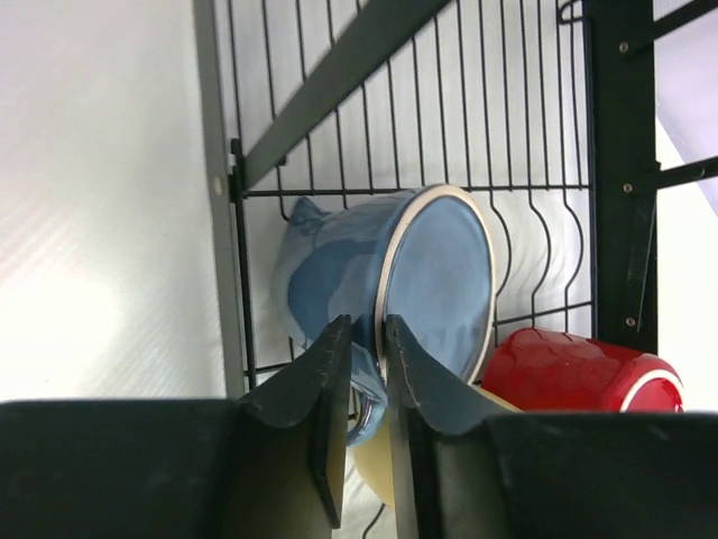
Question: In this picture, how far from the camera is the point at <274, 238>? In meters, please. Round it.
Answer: Roughly 0.24 meters.

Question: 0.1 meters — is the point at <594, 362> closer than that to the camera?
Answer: Nope

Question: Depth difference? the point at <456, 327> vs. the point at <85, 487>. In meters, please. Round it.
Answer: Approximately 0.15 meters.

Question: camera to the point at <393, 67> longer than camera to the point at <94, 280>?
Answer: Yep

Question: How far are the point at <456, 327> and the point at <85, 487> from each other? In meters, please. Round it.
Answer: Roughly 0.16 meters in a straight line.

